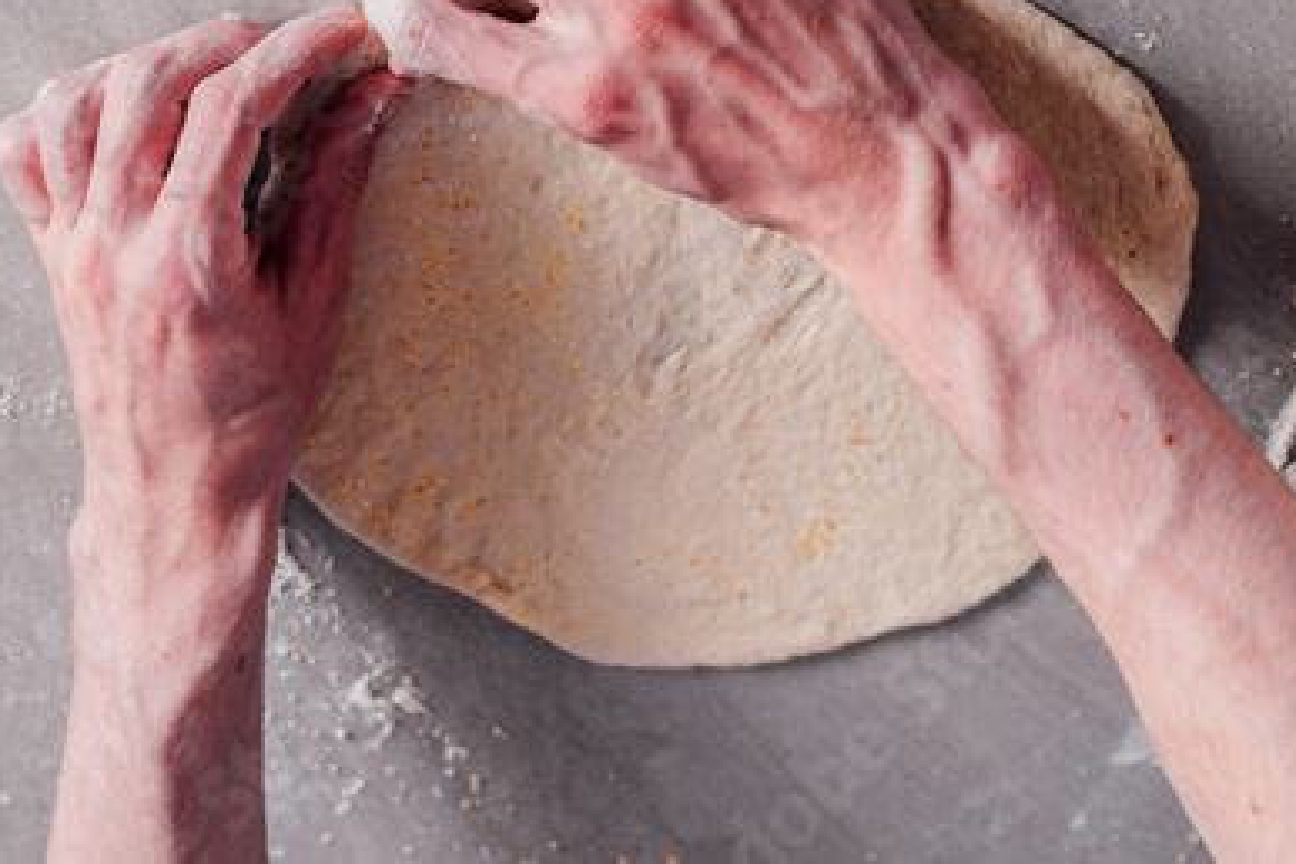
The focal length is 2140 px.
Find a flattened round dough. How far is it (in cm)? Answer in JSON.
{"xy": [688, 376], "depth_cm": 73.2}
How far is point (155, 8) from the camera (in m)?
0.701
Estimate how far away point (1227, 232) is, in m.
0.728
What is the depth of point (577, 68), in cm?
61.9
